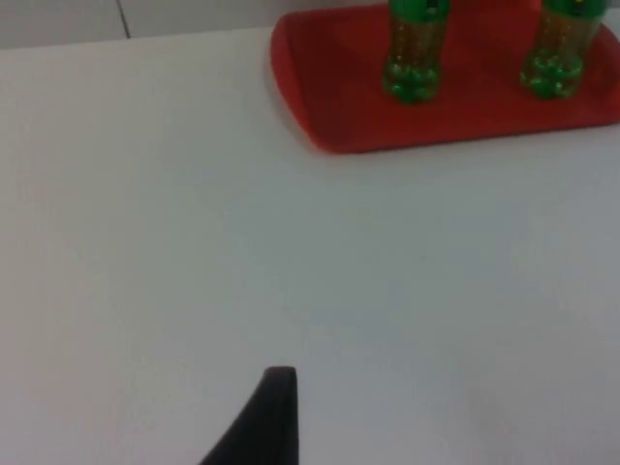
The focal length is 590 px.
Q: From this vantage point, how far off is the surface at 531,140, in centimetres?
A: About 60.4 centimetres.
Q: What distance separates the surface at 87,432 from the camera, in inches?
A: About 16.0 inches.
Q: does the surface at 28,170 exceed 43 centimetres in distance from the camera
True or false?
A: True.
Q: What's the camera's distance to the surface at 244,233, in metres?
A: About 0.521 metres.
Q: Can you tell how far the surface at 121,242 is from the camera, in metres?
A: About 0.513 metres.
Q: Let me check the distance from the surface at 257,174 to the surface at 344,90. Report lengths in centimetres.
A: About 15.5 centimetres.
